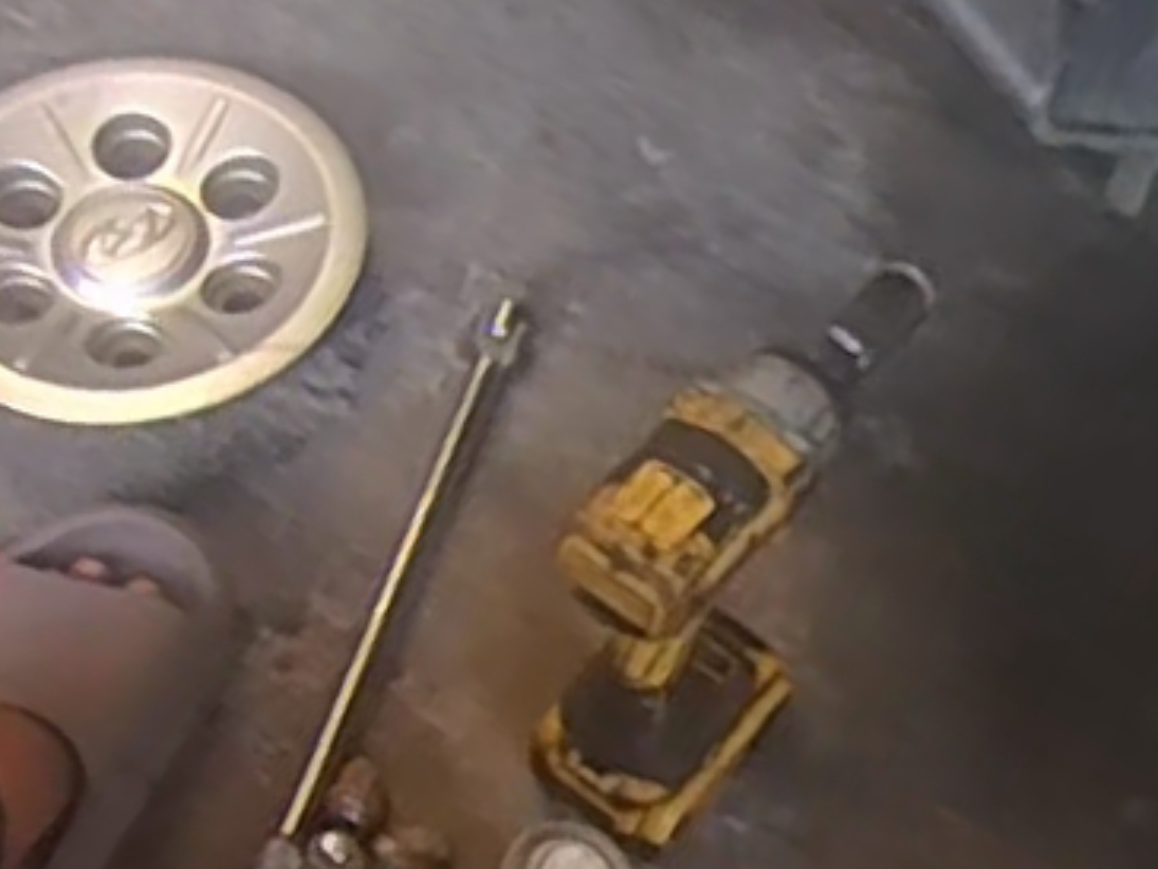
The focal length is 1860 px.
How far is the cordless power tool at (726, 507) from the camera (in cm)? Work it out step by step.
Opposite edges: (881, 264), (663, 846)
Real span parallel to the image plane ~ 25.9 cm
Span in the image = sqrt((881 - 663)**2 + (846 - 264)**2) = 621 px
Distance = focal length * real span / span in the image = 1860 * 25.9 / 621 = 77.6 cm
